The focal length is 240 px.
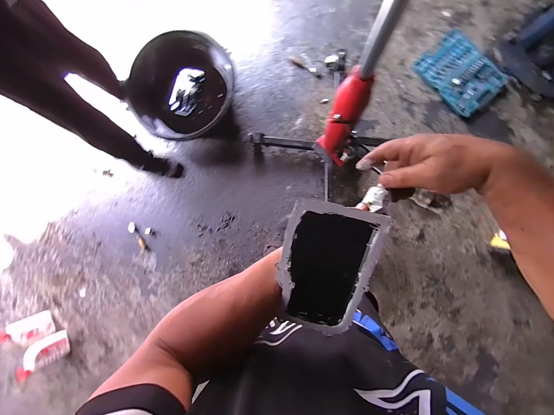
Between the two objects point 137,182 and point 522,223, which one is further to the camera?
point 137,182

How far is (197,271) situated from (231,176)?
0.571m

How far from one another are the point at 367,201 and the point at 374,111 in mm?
1136

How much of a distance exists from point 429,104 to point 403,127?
0.564 ft

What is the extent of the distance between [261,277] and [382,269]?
1.108 m

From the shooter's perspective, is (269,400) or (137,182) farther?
(137,182)

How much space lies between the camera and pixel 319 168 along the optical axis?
50.68 inches

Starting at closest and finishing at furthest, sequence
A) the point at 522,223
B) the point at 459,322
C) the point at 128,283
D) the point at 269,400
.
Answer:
the point at 269,400 < the point at 522,223 < the point at 459,322 < the point at 128,283

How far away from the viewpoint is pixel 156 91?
128.9 cm

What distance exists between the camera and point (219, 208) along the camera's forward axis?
1.366 meters

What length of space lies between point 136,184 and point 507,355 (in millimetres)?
2152

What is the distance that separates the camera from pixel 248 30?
1386mm

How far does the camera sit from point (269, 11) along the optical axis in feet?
4.488

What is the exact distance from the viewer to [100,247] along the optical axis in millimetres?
1410

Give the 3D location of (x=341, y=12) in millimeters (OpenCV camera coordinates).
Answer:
(344, -1044, 1274)

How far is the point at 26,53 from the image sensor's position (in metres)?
0.716

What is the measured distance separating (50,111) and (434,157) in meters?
1.190

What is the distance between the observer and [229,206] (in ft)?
4.482

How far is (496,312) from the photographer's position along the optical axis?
1.166m

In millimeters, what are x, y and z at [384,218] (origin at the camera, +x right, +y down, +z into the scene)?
(118, 12, 261)

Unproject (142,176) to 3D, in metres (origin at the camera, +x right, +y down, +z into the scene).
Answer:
(-0.826, -0.192, 1.464)

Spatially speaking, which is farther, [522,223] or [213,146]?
[213,146]

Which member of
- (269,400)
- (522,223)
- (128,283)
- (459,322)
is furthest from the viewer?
(128,283)
